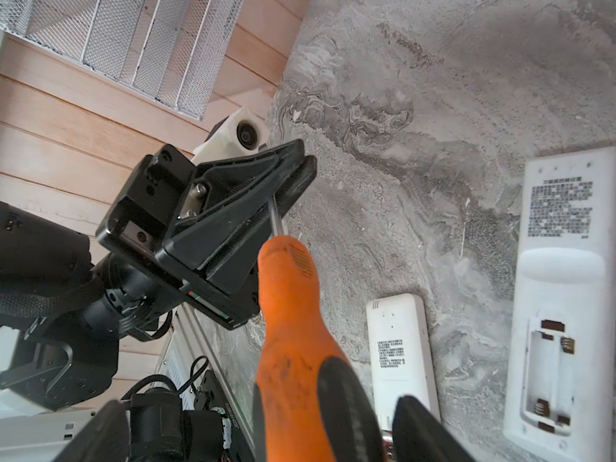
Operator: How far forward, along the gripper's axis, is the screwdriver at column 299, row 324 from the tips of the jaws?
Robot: 1.1 cm or so.
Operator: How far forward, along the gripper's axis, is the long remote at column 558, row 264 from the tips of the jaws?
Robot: 12.2 cm or so.
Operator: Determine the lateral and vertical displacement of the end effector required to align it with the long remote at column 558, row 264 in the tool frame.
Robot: The gripper should go 19.4 cm right and 3.6 cm down.
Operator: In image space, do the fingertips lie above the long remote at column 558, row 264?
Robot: No.
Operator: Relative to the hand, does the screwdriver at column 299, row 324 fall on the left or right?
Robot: The screwdriver at column 299, row 324? right.
